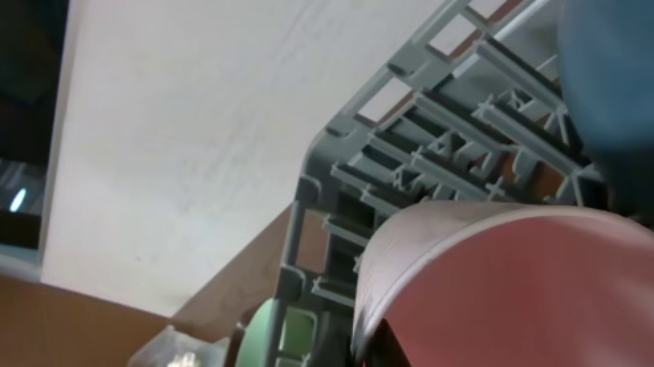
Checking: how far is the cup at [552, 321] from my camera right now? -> 12.9 cm.
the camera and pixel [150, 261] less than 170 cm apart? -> Yes.
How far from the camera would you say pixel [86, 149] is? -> 69.5 cm.
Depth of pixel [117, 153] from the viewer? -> 68.9 cm.
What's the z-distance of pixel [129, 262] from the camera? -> 101.3 cm.
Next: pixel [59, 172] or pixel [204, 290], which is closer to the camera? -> Pixel [59, 172].
